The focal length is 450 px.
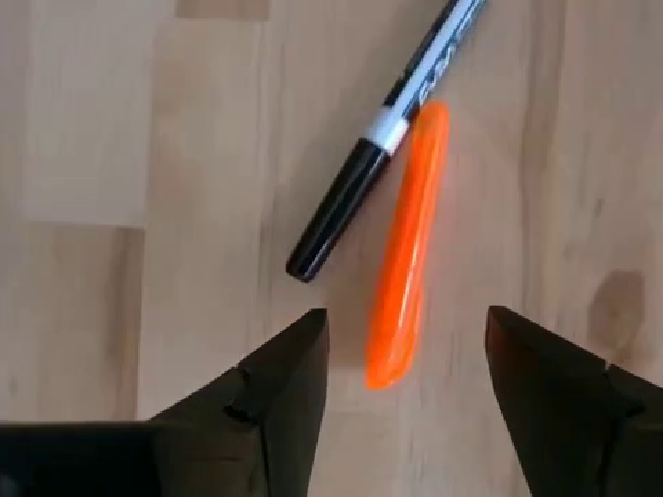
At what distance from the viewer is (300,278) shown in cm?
14.0

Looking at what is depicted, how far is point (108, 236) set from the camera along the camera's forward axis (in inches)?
6.16

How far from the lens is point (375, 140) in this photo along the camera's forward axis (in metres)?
0.13

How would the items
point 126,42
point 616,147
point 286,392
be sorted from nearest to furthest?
1. point 286,392
2. point 616,147
3. point 126,42

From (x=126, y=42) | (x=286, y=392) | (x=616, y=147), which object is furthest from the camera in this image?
(x=126, y=42)

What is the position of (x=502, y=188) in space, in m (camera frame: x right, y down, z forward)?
(0.054, -0.019, 0.137)

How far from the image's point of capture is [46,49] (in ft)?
0.52

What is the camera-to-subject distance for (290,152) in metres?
0.15

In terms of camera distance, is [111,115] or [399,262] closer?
[399,262]

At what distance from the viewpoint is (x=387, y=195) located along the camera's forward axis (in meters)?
0.14

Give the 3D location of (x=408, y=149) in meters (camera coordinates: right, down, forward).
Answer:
(0.024, -0.031, 0.140)

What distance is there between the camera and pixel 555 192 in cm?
13.4

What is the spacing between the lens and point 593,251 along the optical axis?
5.24 inches

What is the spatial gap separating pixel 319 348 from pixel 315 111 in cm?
8.4

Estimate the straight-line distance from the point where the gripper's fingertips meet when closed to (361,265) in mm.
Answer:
40

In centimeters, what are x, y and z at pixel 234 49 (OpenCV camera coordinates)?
(-3.1, -6.5, 14.9)

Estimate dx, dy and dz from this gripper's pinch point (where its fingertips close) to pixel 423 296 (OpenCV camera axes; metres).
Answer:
(0.009, -0.003, 0.033)

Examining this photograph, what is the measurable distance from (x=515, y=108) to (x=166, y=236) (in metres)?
0.12

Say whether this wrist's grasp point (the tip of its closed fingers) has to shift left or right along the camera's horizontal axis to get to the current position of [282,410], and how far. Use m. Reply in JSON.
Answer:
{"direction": "left", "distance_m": 0.028}

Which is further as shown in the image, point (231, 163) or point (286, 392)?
point (231, 163)

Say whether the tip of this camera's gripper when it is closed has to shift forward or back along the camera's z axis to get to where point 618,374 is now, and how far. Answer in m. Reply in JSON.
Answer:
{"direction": "back", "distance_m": 0.040}

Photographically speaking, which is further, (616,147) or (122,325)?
(122,325)

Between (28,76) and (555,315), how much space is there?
0.628 ft

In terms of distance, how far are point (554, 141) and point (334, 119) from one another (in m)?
0.07

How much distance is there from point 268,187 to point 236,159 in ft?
0.05

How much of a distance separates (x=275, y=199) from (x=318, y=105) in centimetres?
3.3

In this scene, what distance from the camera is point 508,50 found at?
0.14 metres
